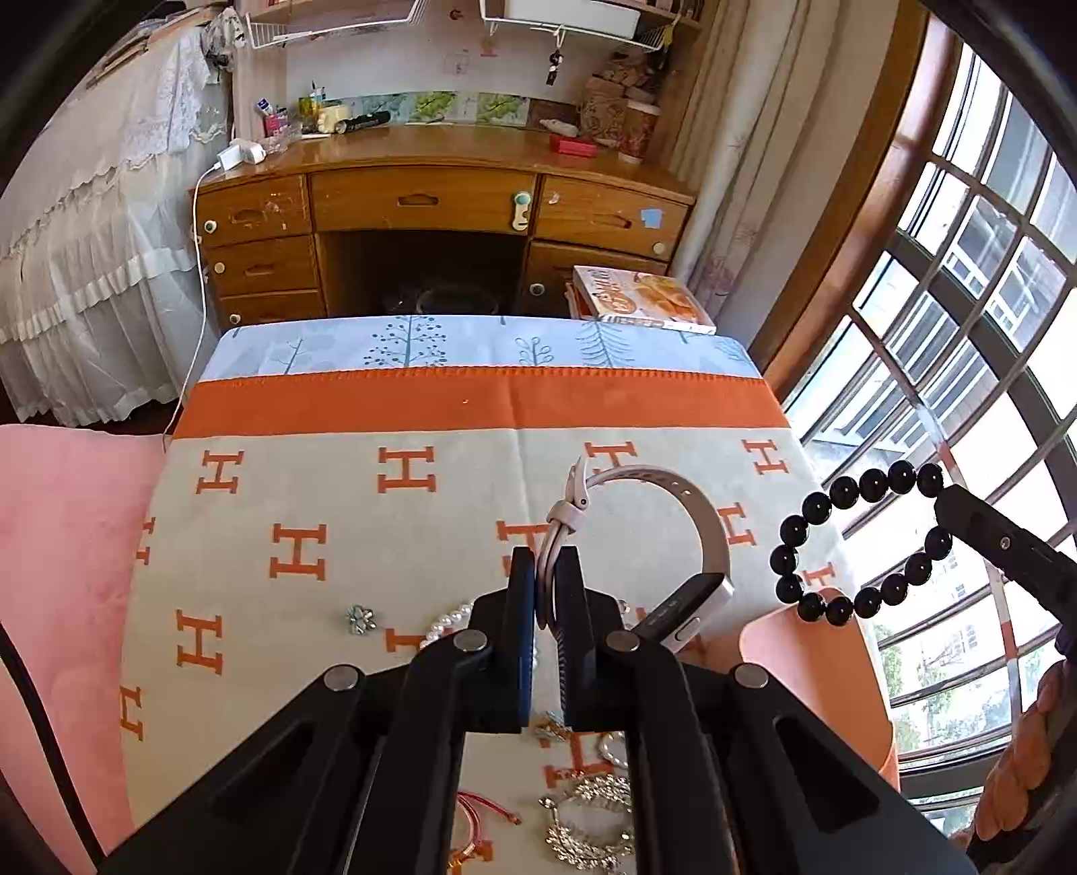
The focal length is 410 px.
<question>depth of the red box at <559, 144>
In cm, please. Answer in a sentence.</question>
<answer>It's about 75.5cm away.</answer>
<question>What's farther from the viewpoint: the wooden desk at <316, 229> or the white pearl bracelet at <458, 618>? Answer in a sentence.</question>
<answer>The wooden desk is further.</answer>
